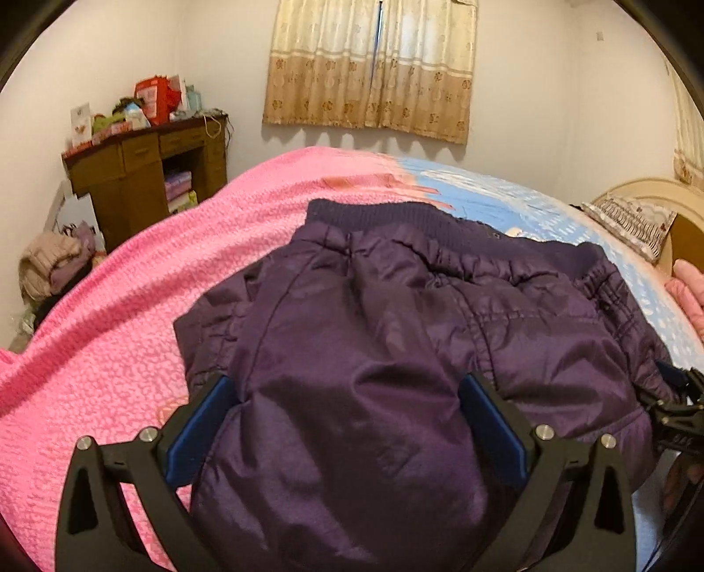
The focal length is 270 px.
- the brown wooden desk at x=145, y=180 range from camera (centimeters): 92.0
- camera depth of pixel x=195, y=456 (centimeters): 6.9
- camera-to-pixel x=424, y=130 distance (centimeters): 142.4
- the dark purple padded jacket at x=396, y=334 depth (centimeters): 11.5
- pixel x=187, y=110 camera distance (centimeters): 122.3
